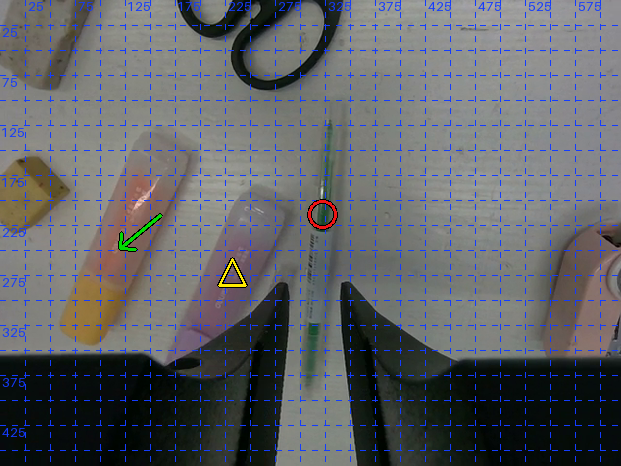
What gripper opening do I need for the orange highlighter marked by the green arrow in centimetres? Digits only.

2.3

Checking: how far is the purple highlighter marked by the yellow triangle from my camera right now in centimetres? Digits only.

17.5

